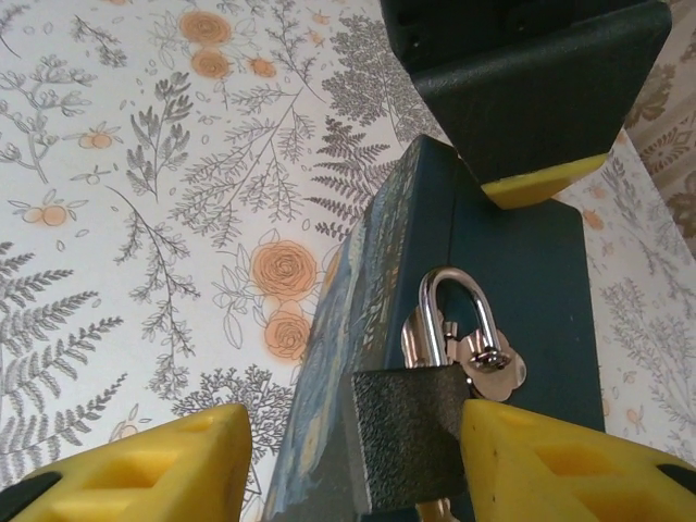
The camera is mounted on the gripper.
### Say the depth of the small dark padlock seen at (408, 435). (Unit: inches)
3.6 inches

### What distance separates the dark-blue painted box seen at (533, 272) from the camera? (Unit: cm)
14.6 centimeters

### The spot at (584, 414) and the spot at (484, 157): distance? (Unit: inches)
3.3 inches

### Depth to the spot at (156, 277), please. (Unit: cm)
23.3 centimeters

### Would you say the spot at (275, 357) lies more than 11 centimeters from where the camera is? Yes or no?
Yes

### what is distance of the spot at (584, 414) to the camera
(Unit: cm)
12.8 centimeters

